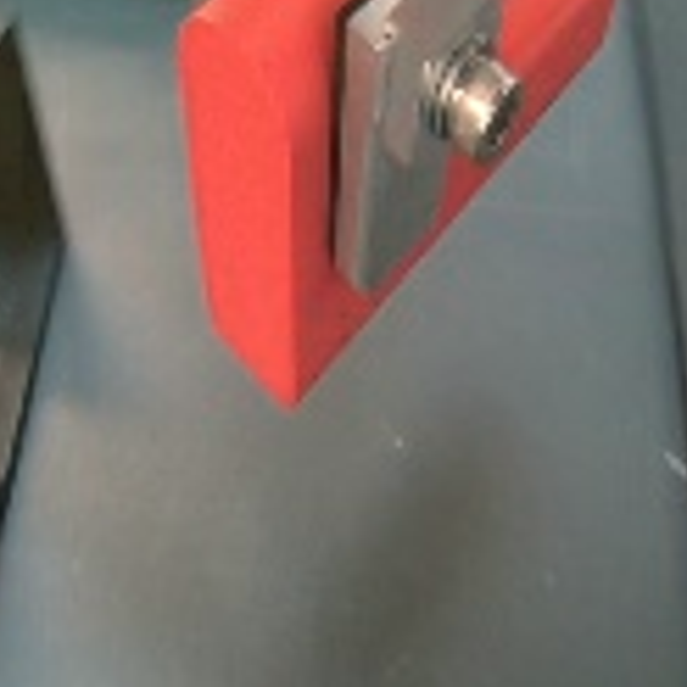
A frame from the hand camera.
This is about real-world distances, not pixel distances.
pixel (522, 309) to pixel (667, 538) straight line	7 cm
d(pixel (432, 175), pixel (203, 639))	15 cm
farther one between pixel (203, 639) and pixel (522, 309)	Pixel (522, 309)
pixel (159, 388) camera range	28 cm
